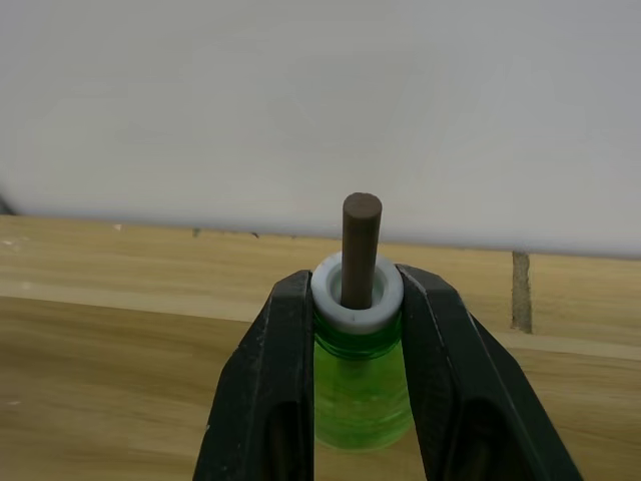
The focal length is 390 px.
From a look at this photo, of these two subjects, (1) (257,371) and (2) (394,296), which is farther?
(2) (394,296)

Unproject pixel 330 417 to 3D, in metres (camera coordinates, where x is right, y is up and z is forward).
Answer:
(0.003, -0.046, 0.101)

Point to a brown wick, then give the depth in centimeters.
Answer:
(361,249), 7.6 centimeters

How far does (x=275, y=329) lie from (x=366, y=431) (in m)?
0.05

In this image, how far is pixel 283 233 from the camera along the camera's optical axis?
0.22 metres

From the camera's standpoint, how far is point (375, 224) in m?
0.07

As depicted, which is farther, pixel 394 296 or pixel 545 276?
pixel 545 276

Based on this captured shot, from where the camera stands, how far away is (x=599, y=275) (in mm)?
177

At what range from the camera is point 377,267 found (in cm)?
8.8

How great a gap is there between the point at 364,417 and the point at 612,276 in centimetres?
14.9

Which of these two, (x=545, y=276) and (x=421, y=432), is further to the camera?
(x=545, y=276)

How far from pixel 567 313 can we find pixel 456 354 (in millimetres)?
133

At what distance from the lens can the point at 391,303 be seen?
8.3cm

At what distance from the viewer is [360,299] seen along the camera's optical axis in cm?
8.5

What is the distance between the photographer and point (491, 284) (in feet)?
0.58

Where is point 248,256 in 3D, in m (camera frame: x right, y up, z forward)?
(-0.035, -0.008, 0.199)

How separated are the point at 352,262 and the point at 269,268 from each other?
4.66 inches

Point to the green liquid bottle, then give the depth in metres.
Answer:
[359,386], 0.092 metres

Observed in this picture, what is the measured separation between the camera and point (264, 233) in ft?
0.75
